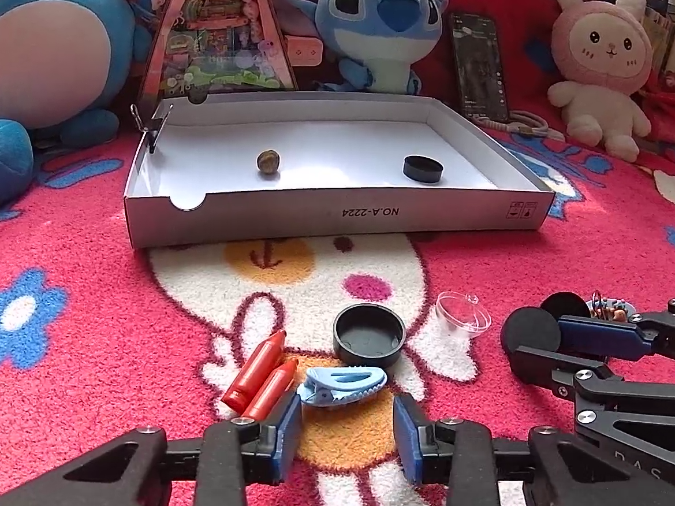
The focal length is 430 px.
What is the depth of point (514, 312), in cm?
22.1
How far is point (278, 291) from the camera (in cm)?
22.5
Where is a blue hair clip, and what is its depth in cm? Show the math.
Location: (343, 384)
Edge pixels: (298, 387), (383, 387)
Span in the image = 383 − 298 = 85 px
True span ≈ 3.5 cm
Depth = focal length × true span / span in the image = 430 × 3.5 / 85 = 17.7 cm
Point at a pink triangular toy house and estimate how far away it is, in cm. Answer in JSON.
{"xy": [219, 26], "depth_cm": 35.8}
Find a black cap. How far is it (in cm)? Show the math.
Location: (422, 169)
Edge pixels: (404, 165), (442, 173)
Span in the image = √((442 − 404)² + (173 − 165)²) = 39 px
True span ≈ 3.2 cm
Depth = focal length × true span / span in the image = 430 × 3.2 / 39 = 35.3 cm
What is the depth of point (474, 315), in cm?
23.4
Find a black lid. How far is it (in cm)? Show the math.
Location: (369, 334)
Edge pixels: (332, 330), (405, 340)
Span in the image = √((405 − 332)² + (340 − 330)²) = 74 px
True span ≈ 3.4 cm
Depth = focal length × true span / span in the image = 430 × 3.4 / 74 = 19.8 cm
